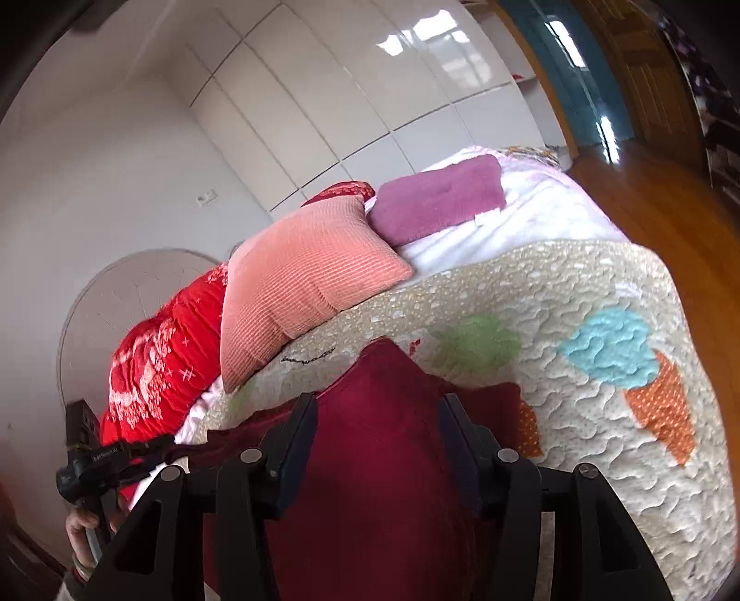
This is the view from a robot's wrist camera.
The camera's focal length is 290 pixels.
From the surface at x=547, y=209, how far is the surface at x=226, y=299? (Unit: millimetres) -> Around 583 mm.
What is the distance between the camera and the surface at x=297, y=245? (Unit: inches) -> It's roughly 18.1 in from the lens.
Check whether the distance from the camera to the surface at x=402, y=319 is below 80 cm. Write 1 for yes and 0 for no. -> 1
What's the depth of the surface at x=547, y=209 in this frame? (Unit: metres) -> The camera is 0.367 m from the surface at x=547, y=209.
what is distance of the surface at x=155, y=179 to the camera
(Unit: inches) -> Approximately 55.4 in.
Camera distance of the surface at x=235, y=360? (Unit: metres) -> Looks like 0.453 m.
